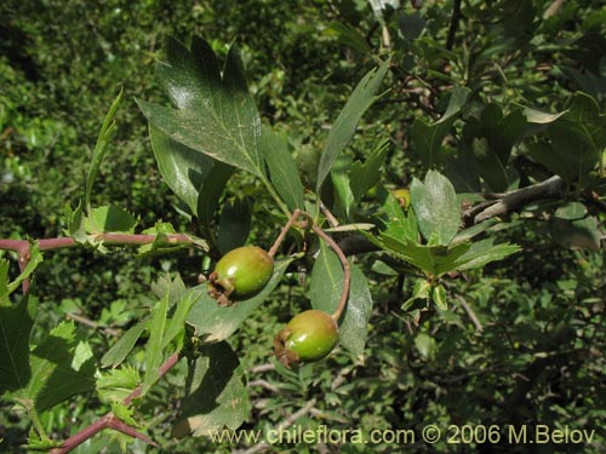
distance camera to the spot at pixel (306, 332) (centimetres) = 15.9
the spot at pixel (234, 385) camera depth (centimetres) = 18.1
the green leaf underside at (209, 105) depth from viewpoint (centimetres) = 17.8
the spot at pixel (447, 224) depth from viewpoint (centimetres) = 18.6
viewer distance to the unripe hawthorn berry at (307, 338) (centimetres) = 15.8
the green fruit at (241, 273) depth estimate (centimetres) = 15.9
